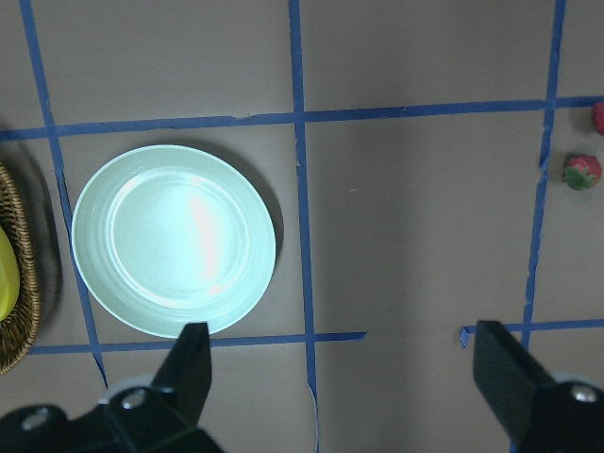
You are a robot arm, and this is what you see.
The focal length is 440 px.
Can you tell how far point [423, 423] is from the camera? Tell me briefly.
Approximately 51.8 cm.
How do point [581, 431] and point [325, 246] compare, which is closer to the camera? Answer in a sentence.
Point [581, 431] is closer to the camera.
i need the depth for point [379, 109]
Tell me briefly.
41.6 cm or so.
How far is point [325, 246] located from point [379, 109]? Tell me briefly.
Just about 14.5 cm.
